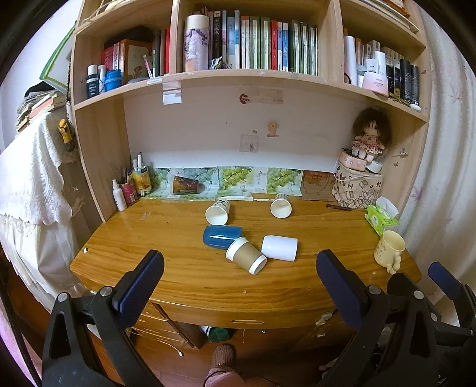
Prompt: For a viewer looking at a mirror reflection of this photo, which item sits on the right-hand side, the dark printed cup at pixel (184, 185) or the cream mug?
Response: The dark printed cup.

Prompt: If I put my fingers on the left side of the blue cup at pixel (222, 235), from the camera's view, are they between the blue cup at pixel (222, 235) and the doll?
Response: No.

Prompt: Seen from the camera, in which direction would pushing the doll sideways first bring it nearer to the blue cup at pixel (222, 235): left or right?
Response: Left.

Prompt: If every pixel's y is replaced by the image height minus y, which side of the dark printed cup at pixel (184, 185) does the cream mug land on, right or left?
Response: Right.

Prompt: Scanning this photo from top to bottom, which do you reach first, the dark printed cup at pixel (184, 185) or the plain white cup at pixel (280, 248)?
Response: The dark printed cup.

Prompt: For someone standing opposite the camera and facing it, is the green tissue pack to their right or left of the plain white cup at pixel (280, 248)?
Response: Left.

